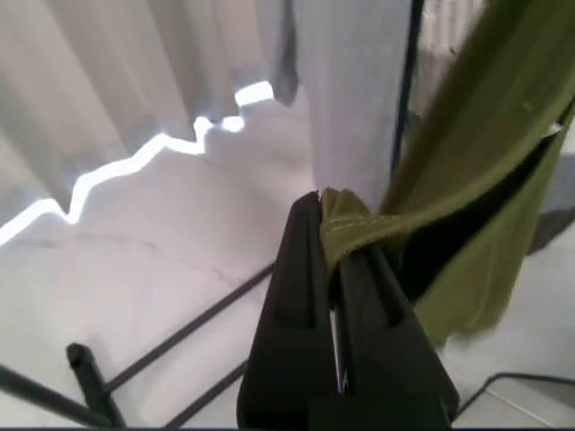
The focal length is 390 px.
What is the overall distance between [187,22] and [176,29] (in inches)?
1.41

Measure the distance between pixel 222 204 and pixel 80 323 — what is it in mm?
433

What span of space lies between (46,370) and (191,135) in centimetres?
72.1

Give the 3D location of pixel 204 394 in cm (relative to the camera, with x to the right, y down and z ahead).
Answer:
(-15.7, 33.7, 72.8)

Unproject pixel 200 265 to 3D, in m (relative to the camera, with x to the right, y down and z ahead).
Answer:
(-0.204, 0.117, 0.917)

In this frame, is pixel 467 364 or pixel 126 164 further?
pixel 126 164

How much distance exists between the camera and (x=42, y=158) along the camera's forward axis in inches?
39.02

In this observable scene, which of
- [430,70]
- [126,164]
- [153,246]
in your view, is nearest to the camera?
[430,70]

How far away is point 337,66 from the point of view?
0.486 m

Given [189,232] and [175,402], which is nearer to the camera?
[175,402]

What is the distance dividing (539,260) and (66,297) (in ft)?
3.508

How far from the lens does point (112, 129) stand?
1.092 m

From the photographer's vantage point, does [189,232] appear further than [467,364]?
Yes

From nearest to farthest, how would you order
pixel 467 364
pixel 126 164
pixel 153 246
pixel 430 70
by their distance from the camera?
pixel 430 70 → pixel 467 364 → pixel 153 246 → pixel 126 164

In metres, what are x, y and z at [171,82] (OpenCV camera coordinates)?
(-0.316, -0.366, 1.059)

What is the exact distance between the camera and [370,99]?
505 millimetres

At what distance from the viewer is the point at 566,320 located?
29.62 inches

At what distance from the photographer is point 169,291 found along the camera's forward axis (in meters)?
0.880

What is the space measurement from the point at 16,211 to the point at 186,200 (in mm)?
461

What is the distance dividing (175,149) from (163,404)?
2.440 ft

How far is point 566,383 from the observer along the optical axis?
0.463 meters

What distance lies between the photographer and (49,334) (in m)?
0.838

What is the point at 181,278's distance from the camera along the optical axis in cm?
90.0
